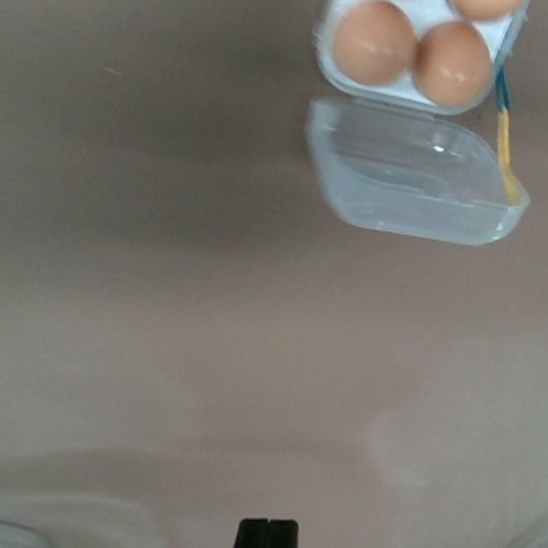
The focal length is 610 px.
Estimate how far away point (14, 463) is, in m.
0.572
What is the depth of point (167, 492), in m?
0.634
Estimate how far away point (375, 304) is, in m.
0.495
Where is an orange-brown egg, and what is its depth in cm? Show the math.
Position in the image: (375, 38)
Edge pixels: (333, 42), (416, 42)
Span in pixels = 416 − 333 = 83 px
Actual span ≈ 4.4 cm
Distance from the camera = focal length × actual span ÷ span in pixels = 610 × 4.4 ÷ 83 = 32.3 cm
